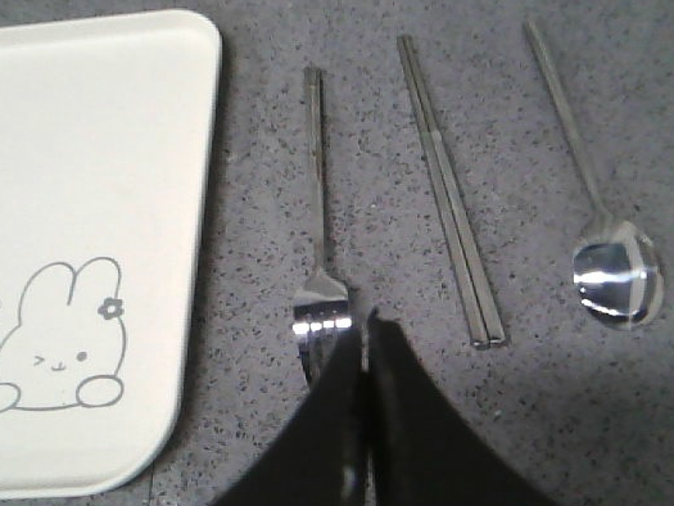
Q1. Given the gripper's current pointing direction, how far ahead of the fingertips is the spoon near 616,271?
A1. ~5.9 inches

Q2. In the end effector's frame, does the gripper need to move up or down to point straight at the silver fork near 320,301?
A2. down

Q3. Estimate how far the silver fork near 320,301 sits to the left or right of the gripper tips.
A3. left 0.8 inches

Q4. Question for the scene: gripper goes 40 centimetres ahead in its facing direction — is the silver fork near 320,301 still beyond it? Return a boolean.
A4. false

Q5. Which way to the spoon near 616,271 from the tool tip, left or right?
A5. right

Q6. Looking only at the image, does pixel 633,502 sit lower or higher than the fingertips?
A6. lower

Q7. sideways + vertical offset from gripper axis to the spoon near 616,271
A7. right 4.3 inches, down 2.2 inches

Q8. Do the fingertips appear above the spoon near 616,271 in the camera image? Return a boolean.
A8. false

